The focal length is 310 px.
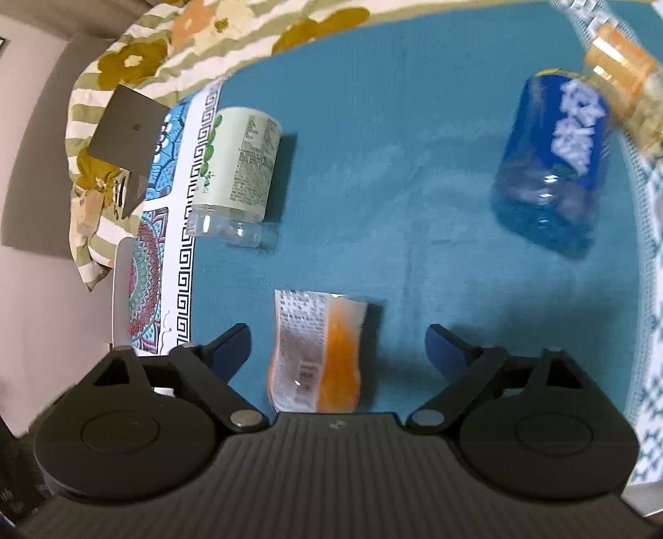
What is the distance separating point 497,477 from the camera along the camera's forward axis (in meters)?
0.037

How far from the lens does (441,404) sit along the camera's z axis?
6.2cm

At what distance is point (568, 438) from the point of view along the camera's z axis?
1.57 inches

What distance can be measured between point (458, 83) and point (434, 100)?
25 millimetres

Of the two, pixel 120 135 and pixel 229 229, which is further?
pixel 120 135

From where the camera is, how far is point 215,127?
22.1cm

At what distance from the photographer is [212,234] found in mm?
231

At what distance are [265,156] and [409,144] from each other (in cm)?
11.1

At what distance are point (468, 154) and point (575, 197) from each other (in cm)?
9.5

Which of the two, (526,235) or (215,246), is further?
(215,246)

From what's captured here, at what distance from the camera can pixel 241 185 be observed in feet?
0.717

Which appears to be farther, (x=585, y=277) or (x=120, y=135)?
(x=120, y=135)

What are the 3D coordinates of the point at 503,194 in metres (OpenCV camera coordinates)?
(0.085, -0.032, 0.138)

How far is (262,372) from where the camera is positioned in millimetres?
250

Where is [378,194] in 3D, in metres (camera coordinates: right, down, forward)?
(0.031, -0.046, 0.219)

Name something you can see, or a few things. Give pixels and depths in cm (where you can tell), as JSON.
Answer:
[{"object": "floral striped quilt", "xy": [199, 37], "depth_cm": 74.7}, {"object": "green-labelled cup", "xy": [237, 173], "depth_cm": 21.7}, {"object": "blue cup", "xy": [555, 162], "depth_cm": 11.2}, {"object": "orange-labelled cup", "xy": [319, 352]}]

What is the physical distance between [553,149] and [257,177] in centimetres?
20.0

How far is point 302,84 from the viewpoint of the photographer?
0.267 meters
